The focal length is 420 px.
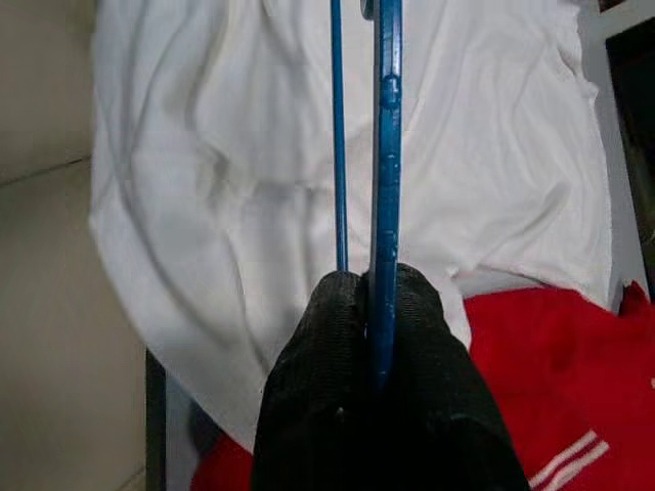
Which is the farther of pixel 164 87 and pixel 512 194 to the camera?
pixel 512 194

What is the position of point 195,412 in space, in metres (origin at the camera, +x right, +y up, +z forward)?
(-0.056, -0.069, 0.167)

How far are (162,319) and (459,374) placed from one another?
0.357ft

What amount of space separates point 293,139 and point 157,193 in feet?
0.196

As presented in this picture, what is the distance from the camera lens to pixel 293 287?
0.518 ft

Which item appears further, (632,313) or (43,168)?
(43,168)

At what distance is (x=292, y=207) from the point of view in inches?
6.59

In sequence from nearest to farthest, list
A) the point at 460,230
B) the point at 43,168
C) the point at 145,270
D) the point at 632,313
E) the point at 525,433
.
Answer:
the point at 145,270, the point at 525,433, the point at 460,230, the point at 632,313, the point at 43,168

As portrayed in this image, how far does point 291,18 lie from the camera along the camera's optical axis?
0.589ft

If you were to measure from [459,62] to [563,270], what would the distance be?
0.684ft

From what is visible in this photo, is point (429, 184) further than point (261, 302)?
Yes

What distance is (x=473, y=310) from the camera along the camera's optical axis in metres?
0.235

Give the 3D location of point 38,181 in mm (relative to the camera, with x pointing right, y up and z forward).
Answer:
(-579, 119, 800)

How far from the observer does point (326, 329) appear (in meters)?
0.069

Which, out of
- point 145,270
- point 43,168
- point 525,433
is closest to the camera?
point 145,270

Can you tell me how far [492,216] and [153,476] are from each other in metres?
0.249

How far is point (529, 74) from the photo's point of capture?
391mm

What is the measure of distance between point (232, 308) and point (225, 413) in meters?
0.037

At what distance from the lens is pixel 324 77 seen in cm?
18.5

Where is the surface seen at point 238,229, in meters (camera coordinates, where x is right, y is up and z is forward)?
(-0.035, 0.005, 0.155)

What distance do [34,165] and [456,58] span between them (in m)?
0.846

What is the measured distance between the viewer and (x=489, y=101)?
1.046 ft

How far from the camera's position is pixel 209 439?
0.169 meters
